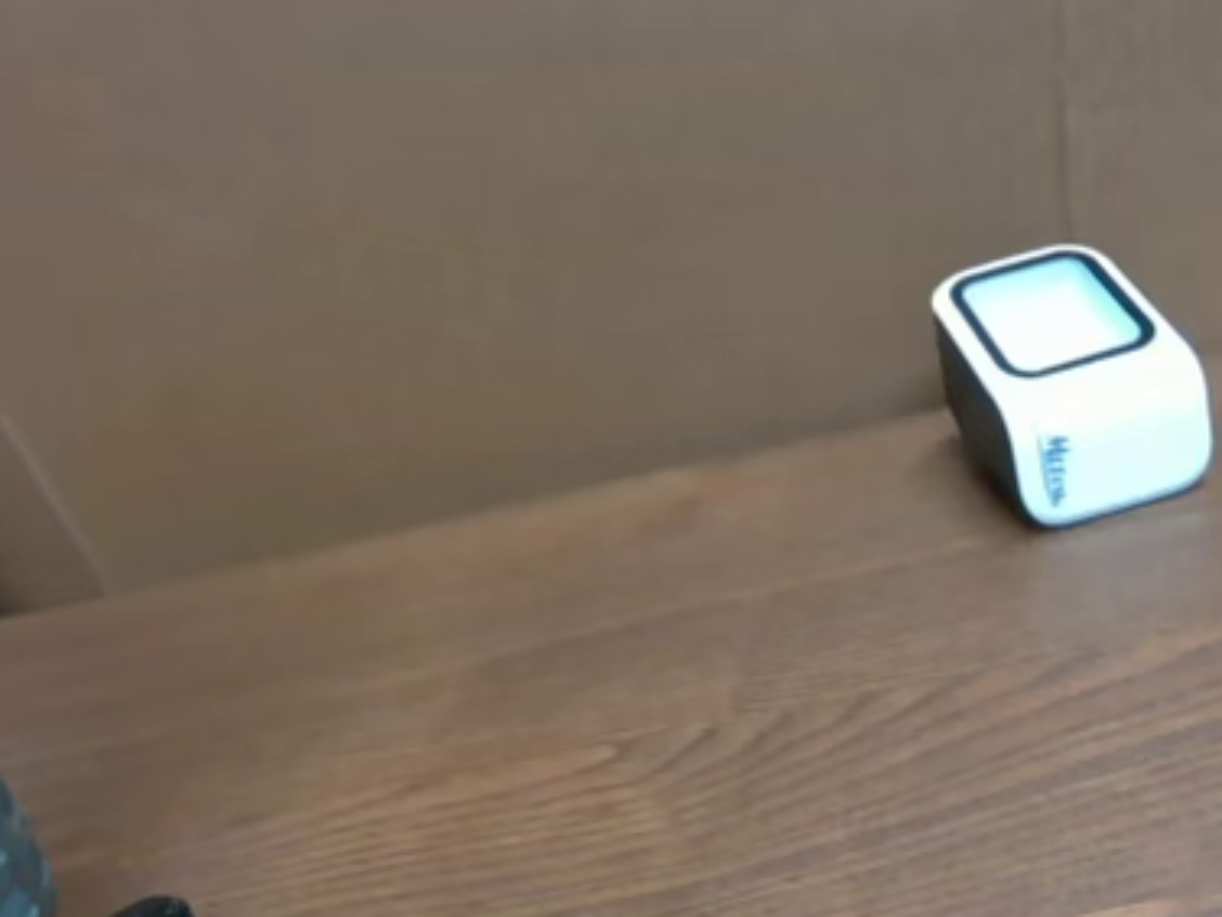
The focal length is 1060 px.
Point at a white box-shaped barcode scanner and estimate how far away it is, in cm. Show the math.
Position in the image: (1077, 401)
Edges: (958, 413), (1190, 349)
Size in the image = sqrt((1190 - 958)^2 + (413 - 349)^2) = 241 px
Real size: about 10.3 cm
Distance from the camera = focal length * real size / size in the image = 1060 * 10.3 / 241 = 45.3 cm
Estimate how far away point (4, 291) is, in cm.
60.6
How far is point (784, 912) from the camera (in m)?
0.318
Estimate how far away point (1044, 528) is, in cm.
46.9
